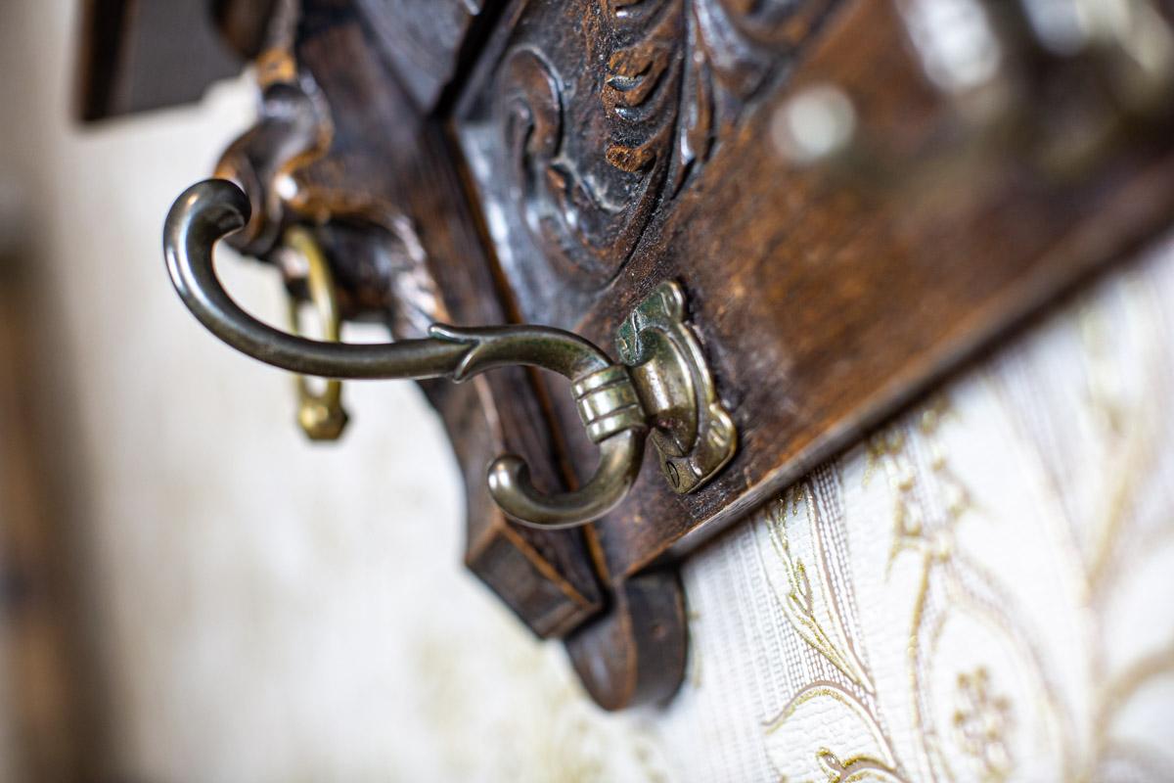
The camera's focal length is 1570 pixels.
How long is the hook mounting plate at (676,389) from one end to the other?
0.042m
